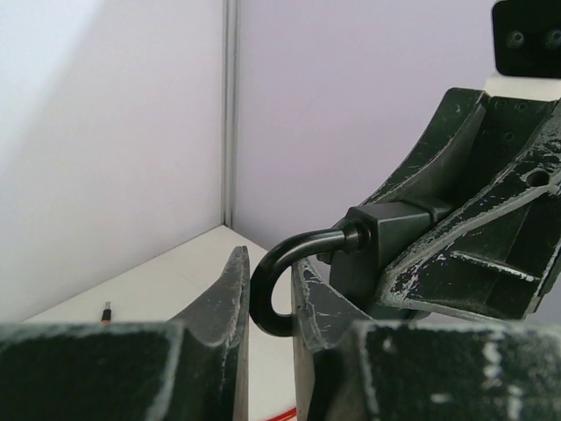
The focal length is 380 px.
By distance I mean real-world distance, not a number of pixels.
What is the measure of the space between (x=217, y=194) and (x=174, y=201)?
14.3 centimetres

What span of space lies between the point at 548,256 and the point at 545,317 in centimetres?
65.6

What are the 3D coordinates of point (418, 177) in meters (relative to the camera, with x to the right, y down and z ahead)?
(0.061, -0.015, 0.165)

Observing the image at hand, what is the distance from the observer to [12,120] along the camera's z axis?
1.978ft

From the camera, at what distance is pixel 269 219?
1.033m

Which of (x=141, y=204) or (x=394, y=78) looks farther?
(x=141, y=204)

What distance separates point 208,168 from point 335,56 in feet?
1.395

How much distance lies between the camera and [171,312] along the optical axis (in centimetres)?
77.6

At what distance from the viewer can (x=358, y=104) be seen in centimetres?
74.8

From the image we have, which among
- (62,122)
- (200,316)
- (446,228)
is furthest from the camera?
(62,122)

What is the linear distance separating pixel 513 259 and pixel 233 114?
880 mm

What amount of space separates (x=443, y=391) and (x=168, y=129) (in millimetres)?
871

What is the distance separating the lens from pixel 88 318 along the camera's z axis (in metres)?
0.744

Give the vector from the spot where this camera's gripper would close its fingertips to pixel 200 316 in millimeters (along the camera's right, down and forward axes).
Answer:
(-16, 5, -67)

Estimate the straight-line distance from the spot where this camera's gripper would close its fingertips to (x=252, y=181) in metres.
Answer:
0.883

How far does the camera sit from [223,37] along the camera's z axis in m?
0.858

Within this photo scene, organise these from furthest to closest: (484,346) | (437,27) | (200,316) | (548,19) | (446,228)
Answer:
(437,27) → (548,19) → (446,228) → (200,316) → (484,346)

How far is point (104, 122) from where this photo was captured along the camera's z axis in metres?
0.719

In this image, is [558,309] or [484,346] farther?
[558,309]

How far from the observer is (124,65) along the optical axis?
2.321ft

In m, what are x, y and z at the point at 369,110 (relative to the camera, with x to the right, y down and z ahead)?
(0.174, -0.195, 0.737)

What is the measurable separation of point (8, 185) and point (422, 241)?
2.345 feet

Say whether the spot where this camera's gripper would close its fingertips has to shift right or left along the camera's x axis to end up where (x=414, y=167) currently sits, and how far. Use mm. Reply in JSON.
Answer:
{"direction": "right", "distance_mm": 61}

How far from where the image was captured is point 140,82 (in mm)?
746

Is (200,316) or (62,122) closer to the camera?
(200,316)

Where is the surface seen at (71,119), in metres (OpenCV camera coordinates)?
(-0.373, -0.162, 0.671)

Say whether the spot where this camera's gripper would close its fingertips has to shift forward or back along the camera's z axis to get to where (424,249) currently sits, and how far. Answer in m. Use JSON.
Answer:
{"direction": "back", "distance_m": 0.021}
